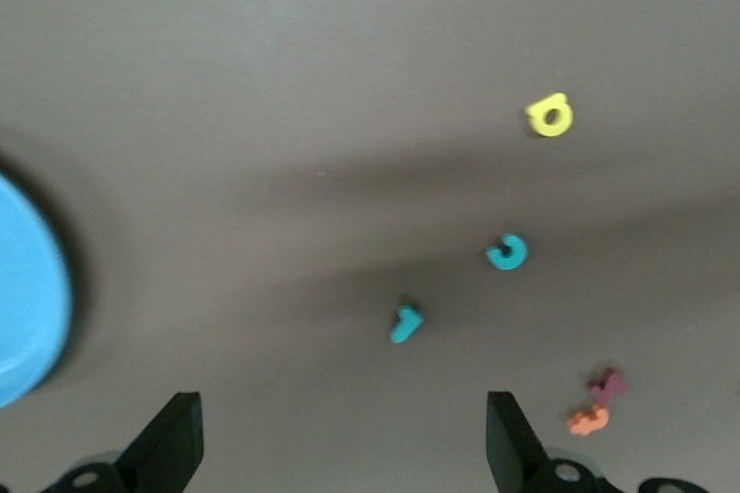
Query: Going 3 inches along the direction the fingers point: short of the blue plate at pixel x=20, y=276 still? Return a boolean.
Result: true
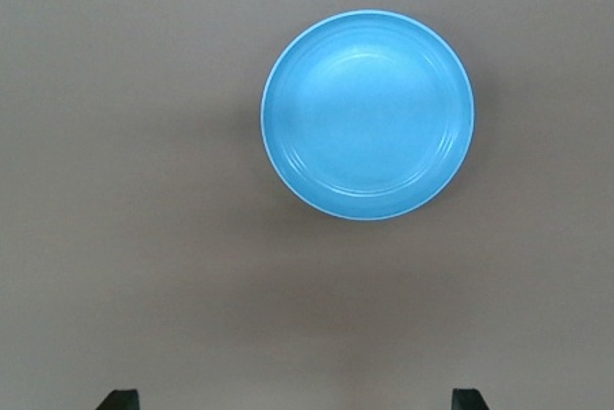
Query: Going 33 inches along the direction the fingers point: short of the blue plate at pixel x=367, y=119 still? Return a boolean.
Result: false
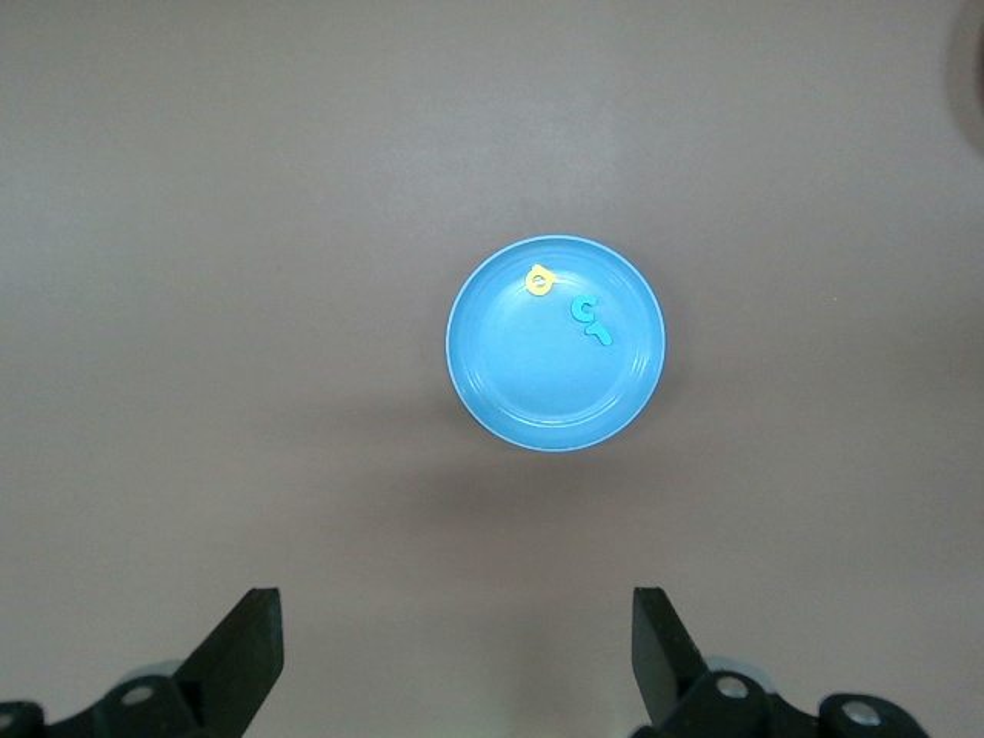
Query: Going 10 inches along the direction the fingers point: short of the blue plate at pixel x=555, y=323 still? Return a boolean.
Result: true
